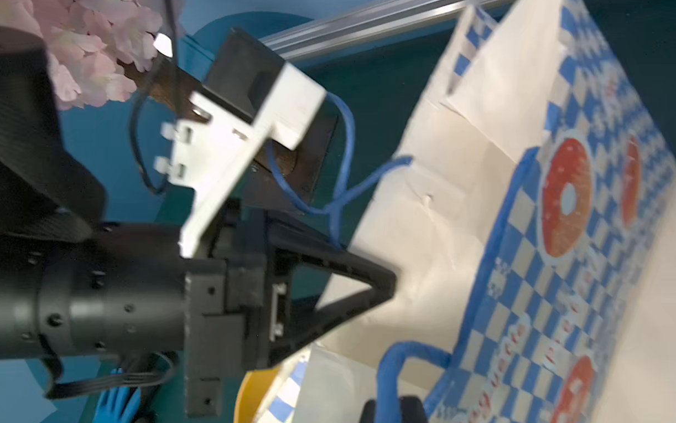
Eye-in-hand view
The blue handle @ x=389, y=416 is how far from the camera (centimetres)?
7.5 cm.
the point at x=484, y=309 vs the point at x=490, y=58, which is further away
The point at x=490, y=58.
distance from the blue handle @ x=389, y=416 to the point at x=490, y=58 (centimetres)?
17.5 cm.
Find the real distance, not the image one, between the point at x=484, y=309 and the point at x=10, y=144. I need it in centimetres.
18.5 cm.
